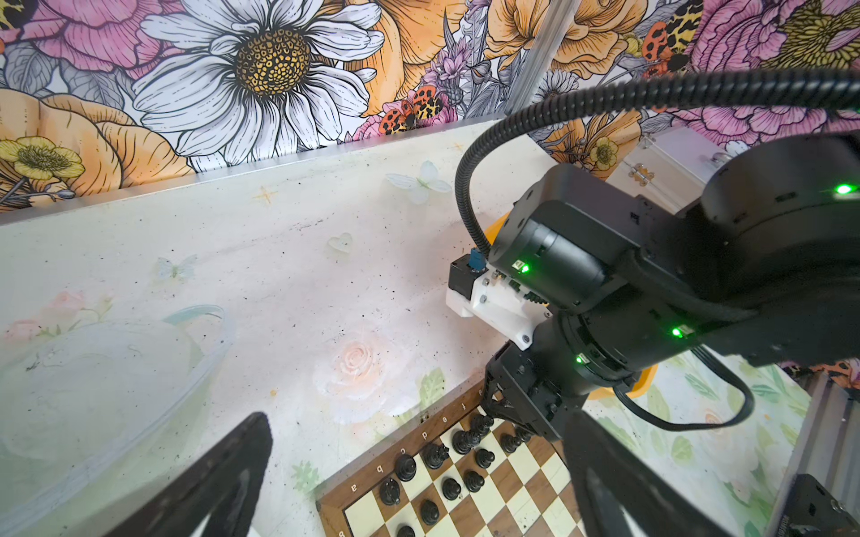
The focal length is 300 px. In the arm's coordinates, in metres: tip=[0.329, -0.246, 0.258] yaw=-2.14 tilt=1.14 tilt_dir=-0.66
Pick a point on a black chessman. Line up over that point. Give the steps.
Black chessman: at (389, 489)
Spot straight below the gripper: (366, 486)
Error right in the picture ≈ 0.020 m
Error up in the picture ≈ -0.002 m
Picture right, in the arm's axes = (cos(yaw), sin(yaw)) = (cos(-2.14), sin(-2.14)) = (-0.539, -0.842)
Picture up, in the arm's axes = (-sin(yaw), cos(yaw)) = (0.842, -0.539)
Move = error right × picture right + error up × picture up = 0.020 × (-0.539, -0.842) + (-0.002) × (0.842, -0.539) = (-0.012, -0.016) m
Target = tip + move = (0.329, -0.246) + (-0.012, -0.016) = (0.317, -0.262) m
Distance to move = √((-0.012)² + (-0.016)²) = 0.02000 m
Already lined up (within 0.02 m)? 0.02000 ≥ 0.02, so no
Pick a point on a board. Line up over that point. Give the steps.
Board: at (524, 502)
Spot straight below the gripper: (366, 486)
Error right in the picture ≈ 0.151 m
Error up in the picture ≈ -0.011 m
Picture right, in the arm's axes = (cos(yaw), sin(yaw)) = (cos(-2.14), sin(-2.14)) = (-0.539, -0.842)
Picture up, in the arm's axes = (-sin(yaw), cos(yaw)) = (0.842, -0.539)
Move = error right × picture right + error up × picture up = 0.151 × (-0.539, -0.842) + (-0.011) × (0.842, -0.539) = (-0.091, -0.121) m
Target = tip + move = (0.329, -0.246) + (-0.091, -0.121) = (0.238, -0.367) m
Distance to move = √((-0.091)² + (-0.121)²) = 0.151 m
Already lined up (within 0.02 m)? 0.151 ≥ 0.02, so no
